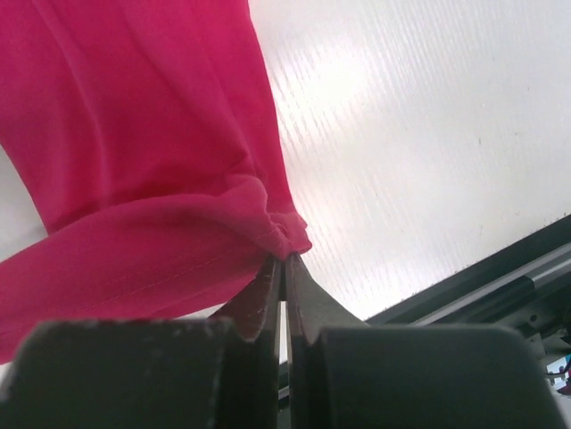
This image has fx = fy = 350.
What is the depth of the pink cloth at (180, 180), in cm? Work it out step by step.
Real size ≈ 15.2 cm
Edges: (24, 180), (285, 180)
Size in the image = 285 - 24 = 261 px
Depth = focal length * real size / size in the image = 350 * 15.2 / 261 = 20.4 cm
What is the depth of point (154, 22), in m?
0.180
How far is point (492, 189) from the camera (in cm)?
25.1
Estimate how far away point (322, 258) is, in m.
0.245
